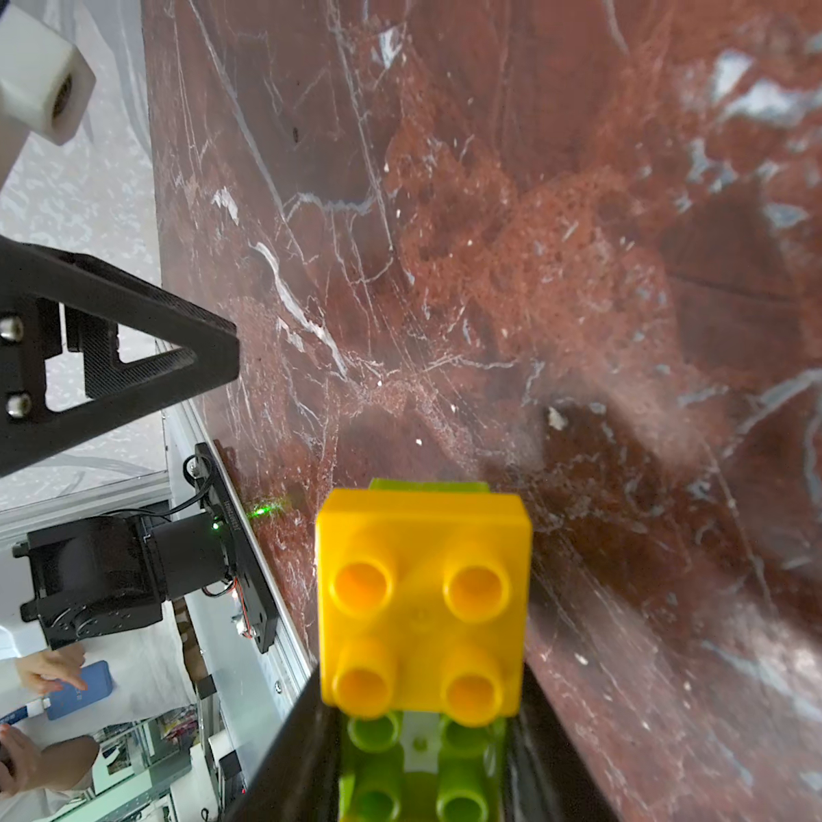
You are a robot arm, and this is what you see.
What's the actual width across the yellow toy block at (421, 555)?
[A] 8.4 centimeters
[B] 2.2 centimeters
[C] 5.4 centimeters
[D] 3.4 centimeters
[D]

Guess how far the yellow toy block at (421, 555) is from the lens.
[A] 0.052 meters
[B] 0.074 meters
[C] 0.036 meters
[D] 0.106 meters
[B]

